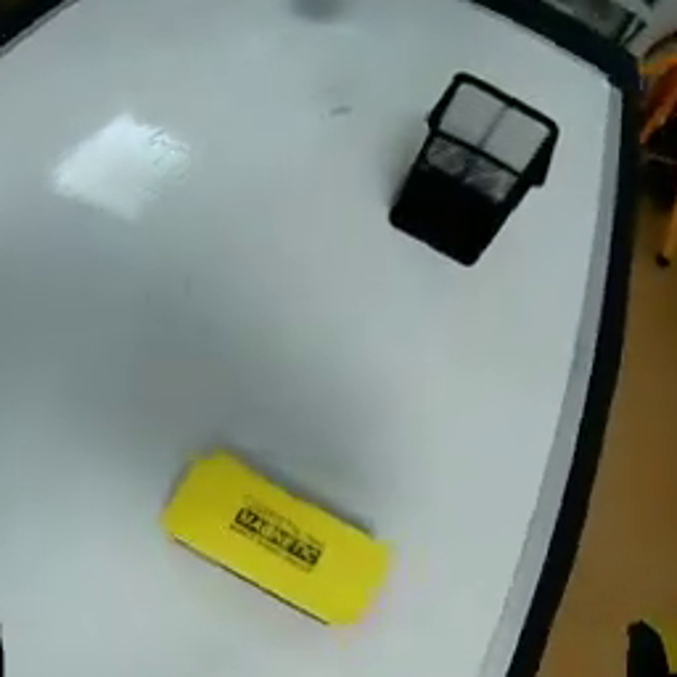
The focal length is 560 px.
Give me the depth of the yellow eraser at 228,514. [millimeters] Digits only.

270

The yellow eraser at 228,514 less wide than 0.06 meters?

Yes

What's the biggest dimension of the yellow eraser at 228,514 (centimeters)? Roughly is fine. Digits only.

11

